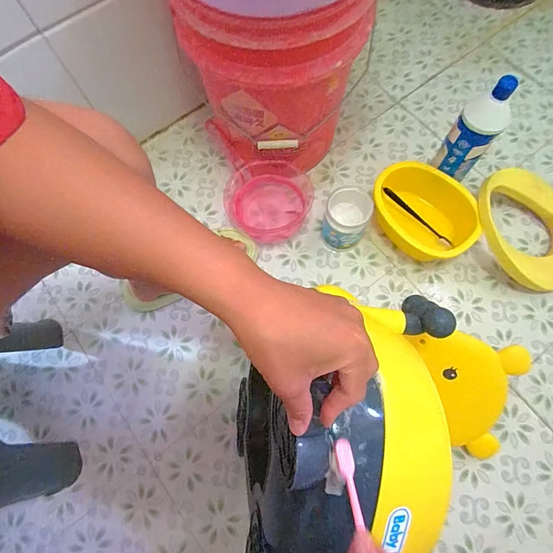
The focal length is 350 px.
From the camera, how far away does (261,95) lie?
549 millimetres

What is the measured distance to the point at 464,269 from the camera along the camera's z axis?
72.9cm

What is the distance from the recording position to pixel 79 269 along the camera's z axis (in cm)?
74.1

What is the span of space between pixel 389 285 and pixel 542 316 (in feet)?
1.00

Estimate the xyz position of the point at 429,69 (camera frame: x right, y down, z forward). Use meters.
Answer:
(0.387, -0.524, 0.889)

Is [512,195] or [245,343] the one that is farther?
[512,195]

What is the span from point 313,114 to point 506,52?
66.5 centimetres

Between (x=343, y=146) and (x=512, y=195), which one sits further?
(x=343, y=146)

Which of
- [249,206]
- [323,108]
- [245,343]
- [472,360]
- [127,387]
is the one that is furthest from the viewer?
[249,206]

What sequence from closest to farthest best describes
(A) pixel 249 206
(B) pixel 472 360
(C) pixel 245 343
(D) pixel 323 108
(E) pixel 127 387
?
(C) pixel 245 343
(B) pixel 472 360
(D) pixel 323 108
(E) pixel 127 387
(A) pixel 249 206

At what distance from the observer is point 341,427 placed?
29.8 cm

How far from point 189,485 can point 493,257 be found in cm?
73.8

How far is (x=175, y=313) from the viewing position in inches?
28.04

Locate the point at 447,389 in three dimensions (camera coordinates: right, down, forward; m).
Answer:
(0.276, 0.182, 0.566)

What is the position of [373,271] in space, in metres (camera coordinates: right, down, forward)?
(0.202, -0.010, 0.732)

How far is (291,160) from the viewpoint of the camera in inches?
28.55

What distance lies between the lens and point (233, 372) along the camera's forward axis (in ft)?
2.21

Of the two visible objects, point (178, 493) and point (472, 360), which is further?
point (178, 493)

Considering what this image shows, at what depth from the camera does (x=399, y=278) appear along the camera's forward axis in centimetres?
72.6

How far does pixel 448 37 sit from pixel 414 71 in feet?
0.48

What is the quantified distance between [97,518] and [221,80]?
76.2 centimetres

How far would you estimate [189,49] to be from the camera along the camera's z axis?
0.53m

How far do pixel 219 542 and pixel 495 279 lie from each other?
716 millimetres
